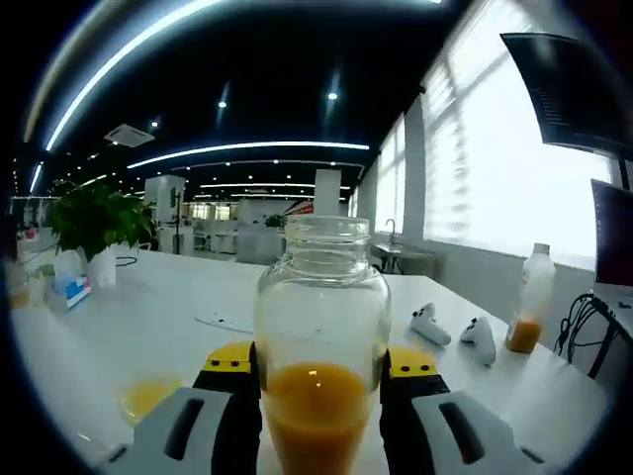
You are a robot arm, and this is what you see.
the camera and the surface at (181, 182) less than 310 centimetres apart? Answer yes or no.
no
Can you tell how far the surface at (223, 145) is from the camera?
In this image, the depth of the surface at (223, 145) is roughly 358.5 centimetres.
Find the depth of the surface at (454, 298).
The surface at (454, 298) appears at a camera distance of 60.1 centimetres.
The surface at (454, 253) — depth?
The surface at (454, 253) has a depth from the camera of 132.3 centimetres.
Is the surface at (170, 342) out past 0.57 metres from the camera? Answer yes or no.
no
